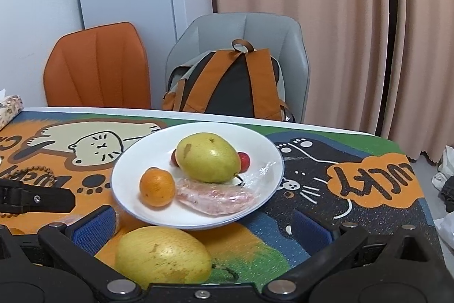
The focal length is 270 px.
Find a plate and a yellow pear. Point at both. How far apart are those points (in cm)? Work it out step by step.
Plate: pixel (128, 178), depth ~ 32.8 cm
Yellow pear: pixel (163, 257), depth ~ 19.4 cm
Offset in the image plane ~ 7.5 cm
Depth offset = 32.8 - 19.4 = 13.4 cm
Straight-line distance = sqrt(offset in the image plane**2 + depth offset**2) = sqrt(7.5**2 + 13.4**2) = 15.4 cm
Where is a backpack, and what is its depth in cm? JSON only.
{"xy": [231, 83], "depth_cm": 73.0}
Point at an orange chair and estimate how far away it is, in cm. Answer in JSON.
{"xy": [97, 69], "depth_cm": 110.2}
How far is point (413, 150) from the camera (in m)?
1.362
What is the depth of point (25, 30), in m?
0.880
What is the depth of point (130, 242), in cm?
20.9
